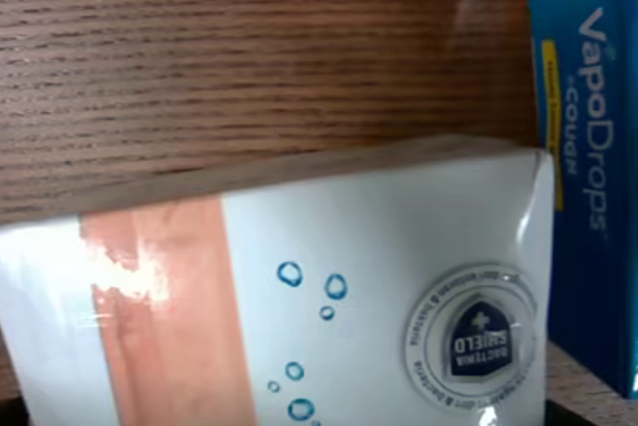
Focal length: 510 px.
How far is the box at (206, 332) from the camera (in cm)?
7.2
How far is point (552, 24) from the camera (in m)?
0.092
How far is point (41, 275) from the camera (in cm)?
6.8
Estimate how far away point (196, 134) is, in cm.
10.6
